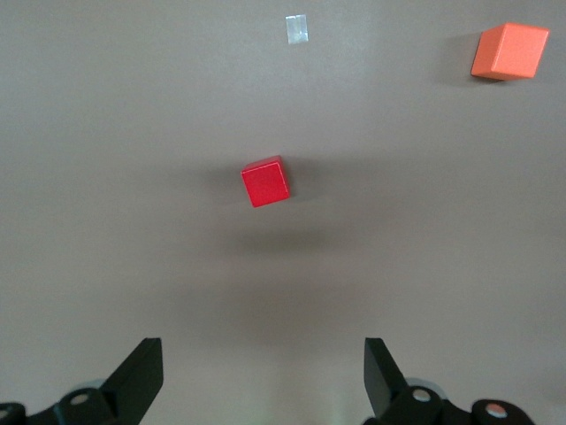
gripper to the block at (x=511, y=48): go left or go right?
Options: left | right
Answer:
right
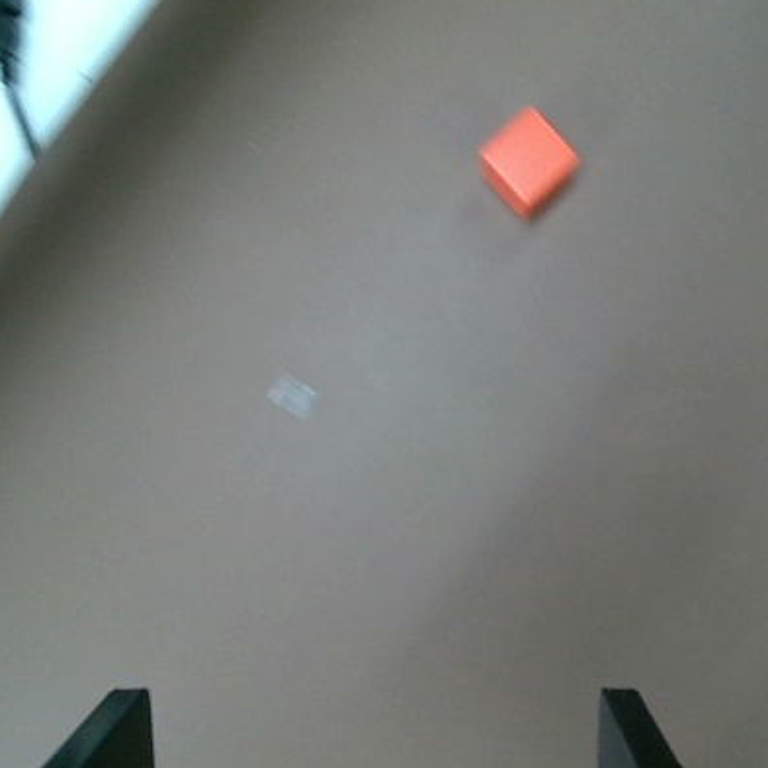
gripper to the block at (x=530, y=161): go left or go right?
Options: left | right
Answer:
right
